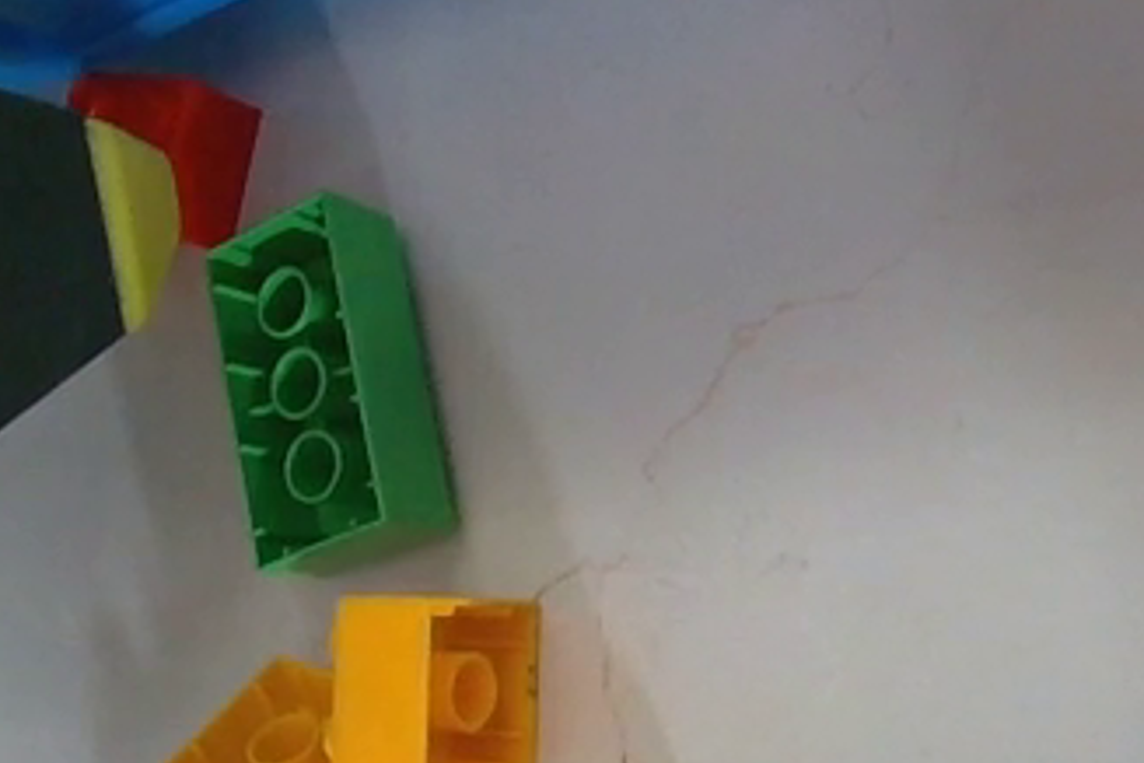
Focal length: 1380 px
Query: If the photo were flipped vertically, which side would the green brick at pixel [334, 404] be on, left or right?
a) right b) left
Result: b) left
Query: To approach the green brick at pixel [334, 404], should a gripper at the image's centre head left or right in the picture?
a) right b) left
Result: b) left
